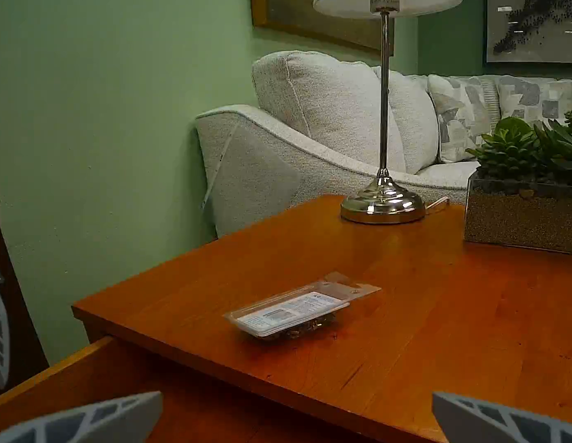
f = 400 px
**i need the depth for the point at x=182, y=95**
108.1 centimetres

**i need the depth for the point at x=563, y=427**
6.6 centimetres

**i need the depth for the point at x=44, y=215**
78.3 centimetres

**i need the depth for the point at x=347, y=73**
121.0 centimetres

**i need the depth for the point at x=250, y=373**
29.9 centimetres

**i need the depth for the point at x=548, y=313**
34.9 centimetres

